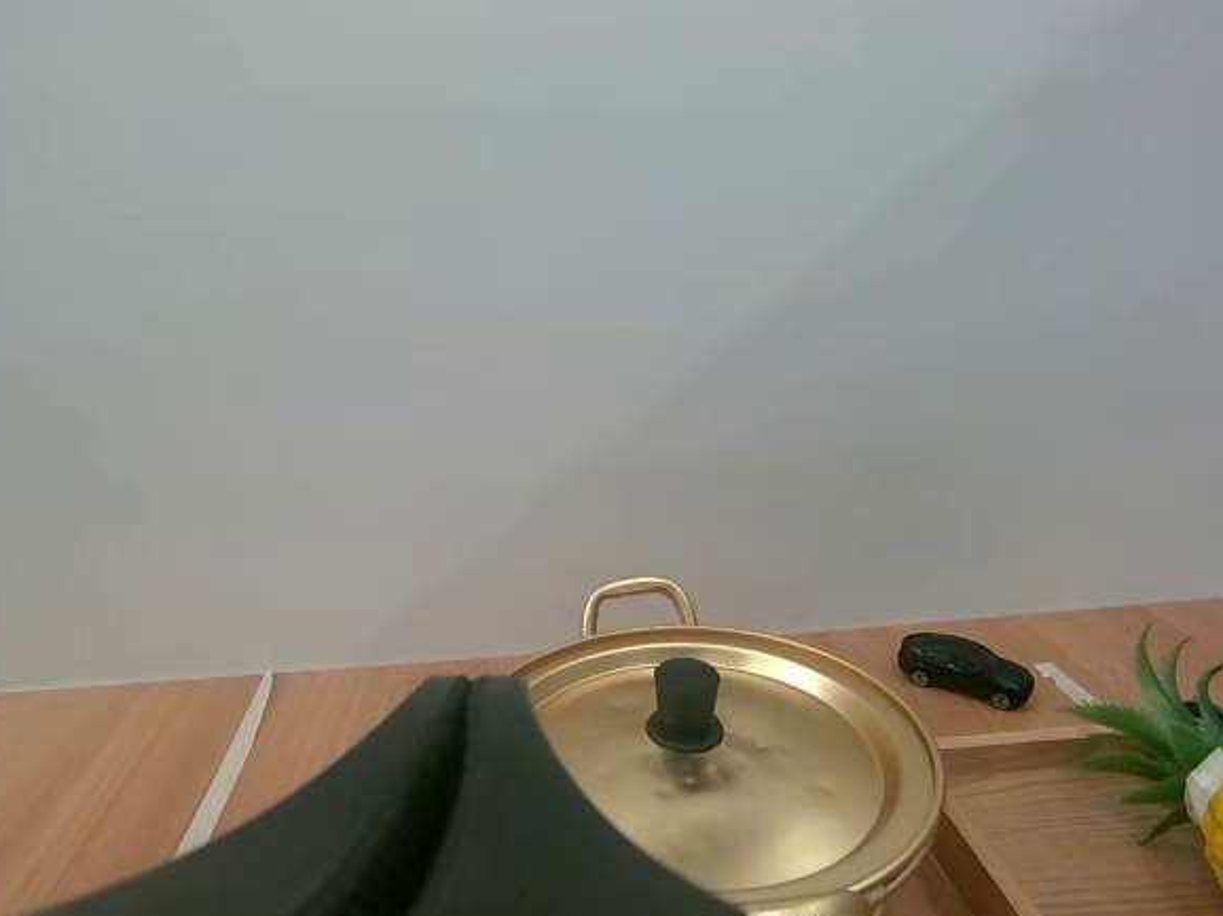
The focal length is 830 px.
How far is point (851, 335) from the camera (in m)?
0.464
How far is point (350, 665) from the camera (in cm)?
51.5
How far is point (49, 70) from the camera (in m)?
0.391
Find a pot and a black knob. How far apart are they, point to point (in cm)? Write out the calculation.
Pot: at (756, 762), depth ≈ 28.4 cm
Black knob: at (682, 724), depth ≈ 29.1 cm
Gap in the image plane ≈ 2.7 cm
Depth gap = 29.1 − 28.4 = 0.7 cm
Total distance = √(gap in the image plane² + depth gap²) = √(2.7² + 0.7²) = 2.8 cm
